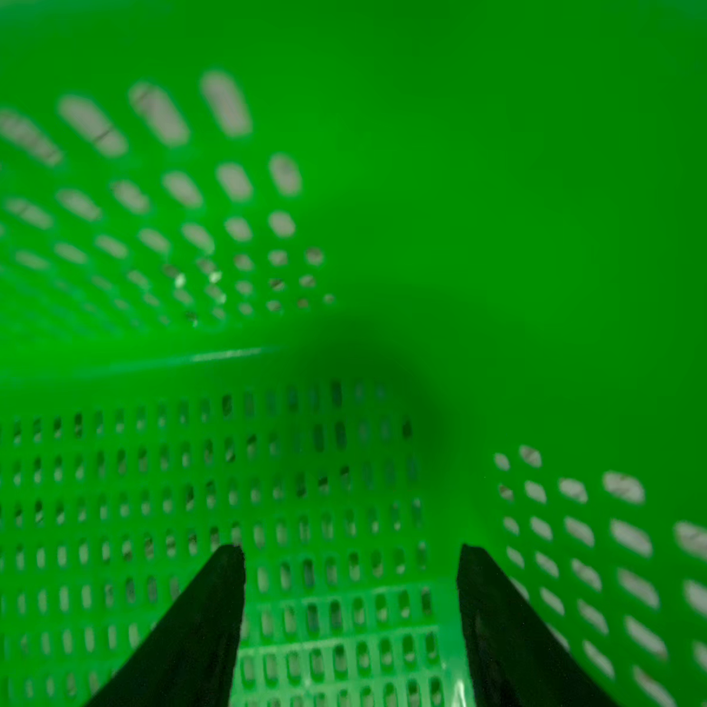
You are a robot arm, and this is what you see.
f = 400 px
(1) Give the horizontal offset in the image from the fingertips to the green basket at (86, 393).
Solution: left: 10.4cm
(2) Teleop check — nudging the hand 10cm forward, would it still be short of the green basket?
Solution: no
